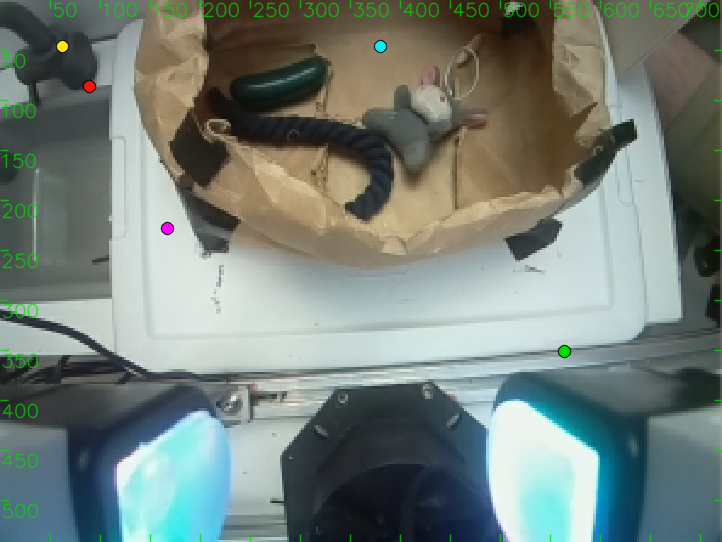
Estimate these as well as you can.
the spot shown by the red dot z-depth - 30.8 centimetres
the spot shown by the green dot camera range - 27.6 centimetres
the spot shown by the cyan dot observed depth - 28.8 centimetres
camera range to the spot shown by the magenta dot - 28.5 centimetres
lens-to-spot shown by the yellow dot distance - 27.3 centimetres
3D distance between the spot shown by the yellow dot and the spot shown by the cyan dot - 25.8 centimetres
